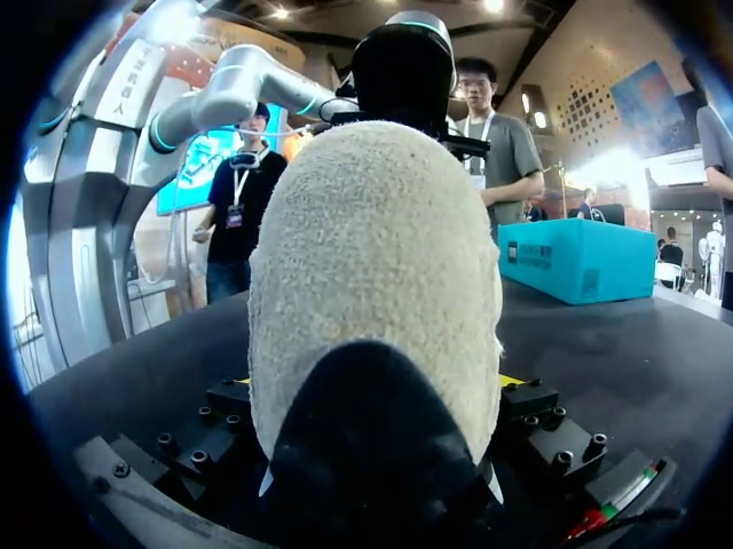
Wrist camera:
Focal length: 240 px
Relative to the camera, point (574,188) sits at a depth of four hundred two centimetres.
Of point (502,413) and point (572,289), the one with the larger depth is point (572,289).
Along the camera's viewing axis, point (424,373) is five centimetres out.
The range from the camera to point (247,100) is thirty centimetres.
